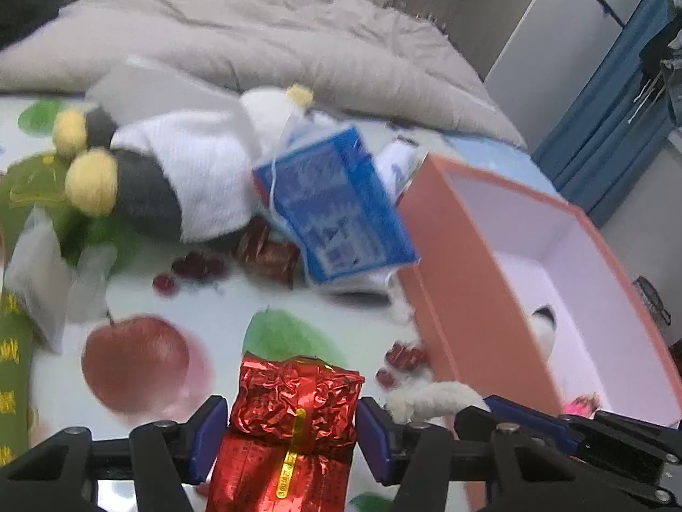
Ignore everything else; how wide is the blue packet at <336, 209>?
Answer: 9.1 cm
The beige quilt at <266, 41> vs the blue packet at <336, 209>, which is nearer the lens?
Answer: the blue packet
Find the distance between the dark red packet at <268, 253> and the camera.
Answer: 36.1 cm
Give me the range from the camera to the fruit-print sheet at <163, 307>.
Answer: 33.2 cm
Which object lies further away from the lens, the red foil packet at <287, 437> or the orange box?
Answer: the orange box
